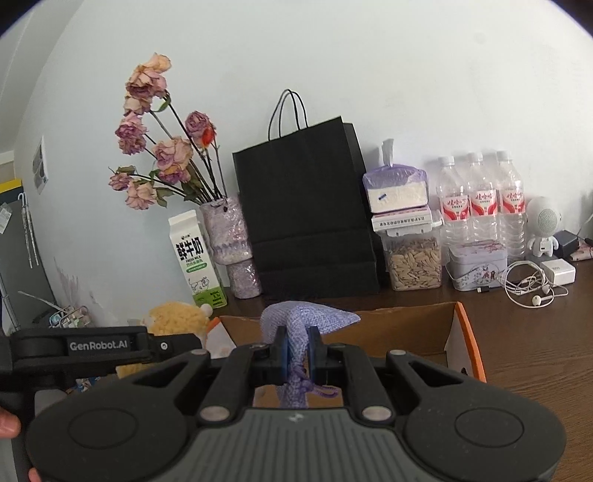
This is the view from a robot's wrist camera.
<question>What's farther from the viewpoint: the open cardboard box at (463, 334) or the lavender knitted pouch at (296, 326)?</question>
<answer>The open cardboard box.</answer>
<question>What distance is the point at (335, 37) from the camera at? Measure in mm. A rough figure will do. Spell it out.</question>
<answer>Four hundred thirty-eight millimetres.</answer>
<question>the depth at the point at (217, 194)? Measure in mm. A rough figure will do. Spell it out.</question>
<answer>Five hundred sixty-six millimetres.</answer>
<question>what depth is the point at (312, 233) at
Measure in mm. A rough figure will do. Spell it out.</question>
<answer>Five hundred eighteen millimetres.</answer>
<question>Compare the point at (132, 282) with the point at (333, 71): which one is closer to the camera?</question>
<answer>The point at (333, 71).</answer>
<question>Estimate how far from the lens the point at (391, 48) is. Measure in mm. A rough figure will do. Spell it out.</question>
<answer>Four hundred nine millimetres.</answer>
